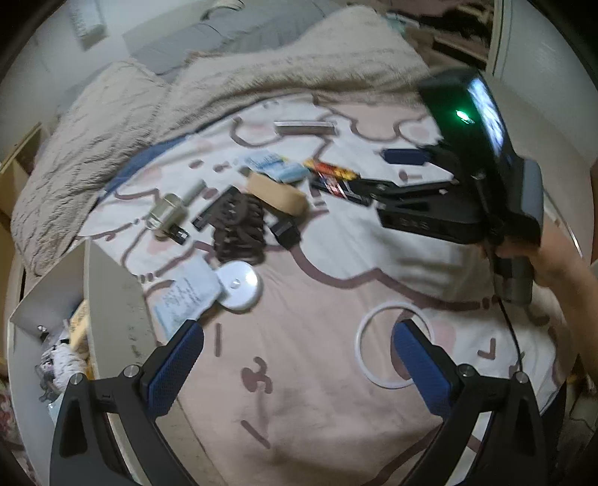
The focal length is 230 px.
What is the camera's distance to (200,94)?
0.379 meters

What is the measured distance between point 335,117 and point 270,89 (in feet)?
0.486

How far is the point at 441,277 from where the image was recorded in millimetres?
210

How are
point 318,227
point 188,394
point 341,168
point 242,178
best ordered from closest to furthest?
point 188,394
point 318,227
point 341,168
point 242,178

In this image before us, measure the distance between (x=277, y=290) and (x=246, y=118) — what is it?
1.049 ft

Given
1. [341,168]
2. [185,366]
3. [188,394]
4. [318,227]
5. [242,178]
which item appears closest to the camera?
[185,366]

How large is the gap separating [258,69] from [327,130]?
24.3cm

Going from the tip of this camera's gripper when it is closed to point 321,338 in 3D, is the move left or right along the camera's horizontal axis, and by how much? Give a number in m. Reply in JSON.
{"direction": "right", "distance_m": 0.022}

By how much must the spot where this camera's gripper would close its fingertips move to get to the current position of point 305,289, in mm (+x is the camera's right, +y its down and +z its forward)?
(9, -2, 97)

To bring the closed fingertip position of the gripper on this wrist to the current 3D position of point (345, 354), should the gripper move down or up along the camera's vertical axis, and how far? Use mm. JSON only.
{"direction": "down", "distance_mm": 53}

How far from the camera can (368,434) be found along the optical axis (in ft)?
0.492

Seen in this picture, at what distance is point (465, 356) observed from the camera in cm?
16.4

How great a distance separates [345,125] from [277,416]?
0.432 m

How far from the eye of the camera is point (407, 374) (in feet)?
0.564

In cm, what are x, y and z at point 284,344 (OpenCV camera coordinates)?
(-1.2, 8.1, 20.4)

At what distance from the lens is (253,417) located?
0.171m

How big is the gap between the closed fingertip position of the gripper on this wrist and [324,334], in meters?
0.085

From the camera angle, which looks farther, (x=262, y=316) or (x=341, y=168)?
(x=341, y=168)

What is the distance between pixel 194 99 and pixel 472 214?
1.744ft

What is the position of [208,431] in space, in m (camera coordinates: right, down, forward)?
(-0.087, 0.173, 0.167)

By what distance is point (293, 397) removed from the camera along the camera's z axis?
0.179 metres

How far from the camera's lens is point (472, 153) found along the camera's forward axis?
8.9 cm

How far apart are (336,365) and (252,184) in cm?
22.2

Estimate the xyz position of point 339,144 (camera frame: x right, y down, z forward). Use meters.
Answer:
(0.067, -0.177, 0.329)

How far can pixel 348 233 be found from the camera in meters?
0.250

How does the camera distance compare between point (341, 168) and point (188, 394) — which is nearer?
point (188, 394)
